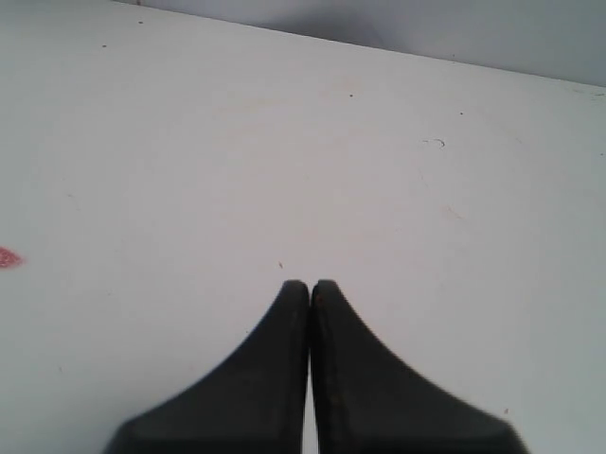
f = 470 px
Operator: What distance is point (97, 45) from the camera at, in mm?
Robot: ~377 mm
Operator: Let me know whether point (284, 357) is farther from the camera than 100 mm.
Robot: No
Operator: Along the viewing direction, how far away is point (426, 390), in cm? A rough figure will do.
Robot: ~7 cm
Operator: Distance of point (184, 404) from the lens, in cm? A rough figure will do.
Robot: ~6 cm
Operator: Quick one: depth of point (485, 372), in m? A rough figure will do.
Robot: ~0.20 m
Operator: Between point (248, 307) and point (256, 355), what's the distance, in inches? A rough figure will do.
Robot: ~5 in
